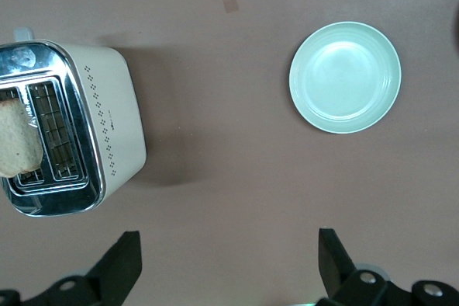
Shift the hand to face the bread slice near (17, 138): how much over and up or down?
left: 313 mm and up: 18 mm
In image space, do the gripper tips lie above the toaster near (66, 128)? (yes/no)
no
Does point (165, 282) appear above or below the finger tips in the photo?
below
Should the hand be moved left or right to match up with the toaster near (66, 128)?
left
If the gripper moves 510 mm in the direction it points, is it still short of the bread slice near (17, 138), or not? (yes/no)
no
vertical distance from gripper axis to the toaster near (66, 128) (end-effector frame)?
up: 32 mm
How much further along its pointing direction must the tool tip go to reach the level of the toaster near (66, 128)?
255 mm
